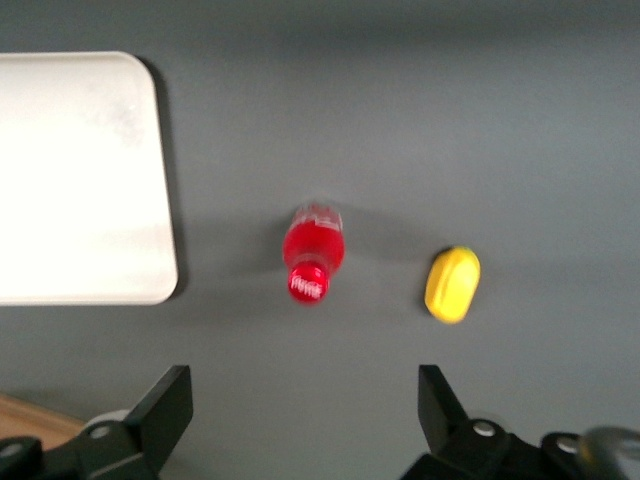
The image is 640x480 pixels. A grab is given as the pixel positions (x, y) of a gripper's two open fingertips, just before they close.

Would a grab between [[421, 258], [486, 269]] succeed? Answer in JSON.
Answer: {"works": true}

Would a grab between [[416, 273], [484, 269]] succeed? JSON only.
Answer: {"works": true}

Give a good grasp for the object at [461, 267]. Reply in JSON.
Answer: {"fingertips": [[417, 271], [476, 292]]}

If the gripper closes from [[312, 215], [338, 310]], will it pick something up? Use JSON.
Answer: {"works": true}

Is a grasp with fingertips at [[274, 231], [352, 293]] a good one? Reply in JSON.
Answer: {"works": true}

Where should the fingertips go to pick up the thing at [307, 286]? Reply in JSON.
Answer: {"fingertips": [[277, 255], [346, 265]]}

